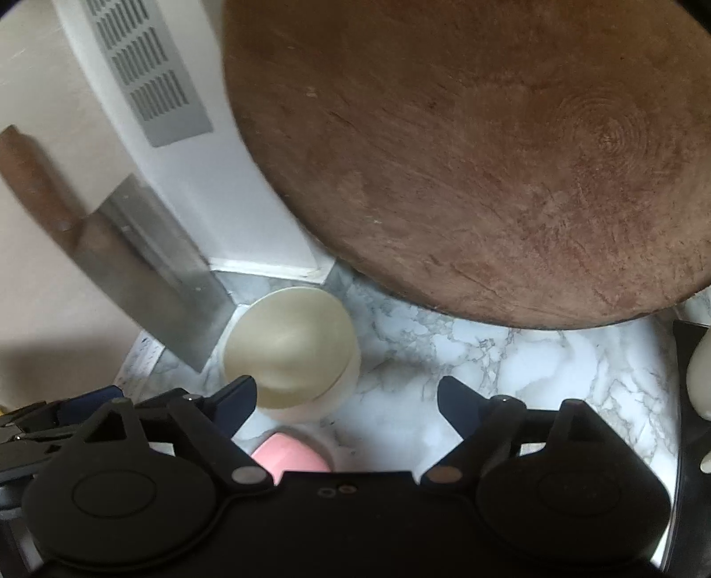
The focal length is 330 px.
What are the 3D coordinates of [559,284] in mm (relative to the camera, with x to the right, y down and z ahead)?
(153, -13, 206)

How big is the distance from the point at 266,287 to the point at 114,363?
0.558 ft

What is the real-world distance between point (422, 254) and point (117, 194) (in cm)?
24.7

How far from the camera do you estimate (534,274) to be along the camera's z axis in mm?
206

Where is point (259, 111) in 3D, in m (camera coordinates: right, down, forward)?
(-0.046, -0.100, 0.148)

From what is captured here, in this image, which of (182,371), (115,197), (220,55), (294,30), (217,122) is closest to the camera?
(294,30)

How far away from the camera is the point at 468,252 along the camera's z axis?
20.6 centimetres

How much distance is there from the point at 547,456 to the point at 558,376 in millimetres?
223

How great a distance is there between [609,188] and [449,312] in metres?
0.17

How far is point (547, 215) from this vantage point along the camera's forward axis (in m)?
0.16

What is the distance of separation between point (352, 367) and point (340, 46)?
0.666 ft

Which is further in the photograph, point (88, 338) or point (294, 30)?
point (88, 338)

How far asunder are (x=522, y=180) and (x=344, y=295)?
0.21 m

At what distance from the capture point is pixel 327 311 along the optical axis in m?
0.27

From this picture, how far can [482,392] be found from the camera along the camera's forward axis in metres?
0.24

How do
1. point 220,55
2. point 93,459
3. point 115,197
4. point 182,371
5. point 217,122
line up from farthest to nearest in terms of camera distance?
point 182,371 > point 115,197 > point 217,122 > point 220,55 > point 93,459

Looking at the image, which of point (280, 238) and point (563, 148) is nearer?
point (563, 148)

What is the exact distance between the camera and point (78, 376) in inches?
8.28

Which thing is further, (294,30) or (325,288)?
(325,288)

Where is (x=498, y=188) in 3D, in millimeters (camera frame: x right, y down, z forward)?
(81, -62, 158)

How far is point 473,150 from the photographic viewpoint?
143 millimetres

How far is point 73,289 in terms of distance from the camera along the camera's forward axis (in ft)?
0.66

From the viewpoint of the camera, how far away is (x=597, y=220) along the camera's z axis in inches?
5.95
